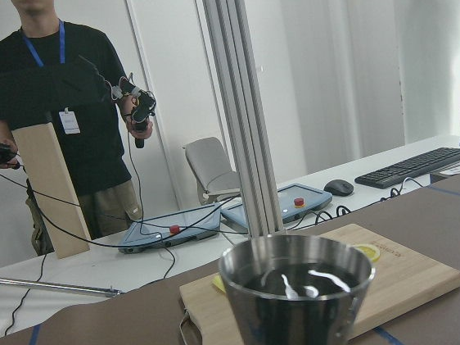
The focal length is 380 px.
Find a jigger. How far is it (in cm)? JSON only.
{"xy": [297, 320], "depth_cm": 16.6}
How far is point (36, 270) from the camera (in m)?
1.099
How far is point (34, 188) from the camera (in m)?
1.085
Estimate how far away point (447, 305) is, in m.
0.456
